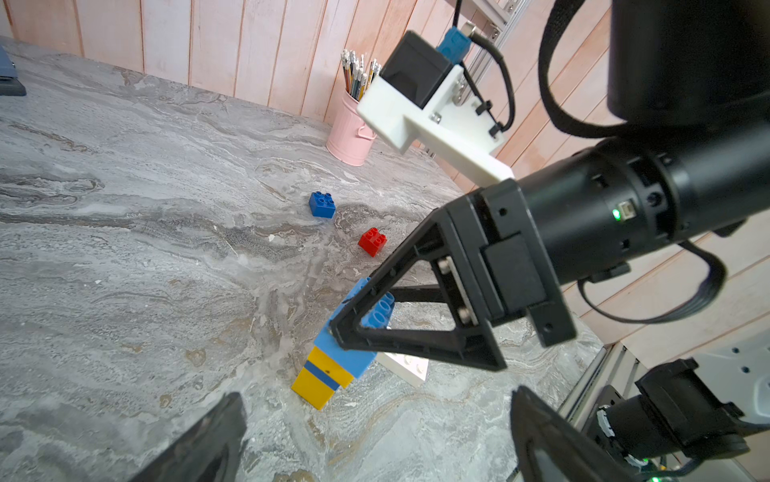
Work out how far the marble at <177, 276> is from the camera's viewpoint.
25.3 cm
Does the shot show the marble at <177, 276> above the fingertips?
yes
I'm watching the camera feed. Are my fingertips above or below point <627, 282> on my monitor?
below
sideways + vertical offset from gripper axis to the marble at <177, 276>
left by 18.8 cm, down by 5.0 cm
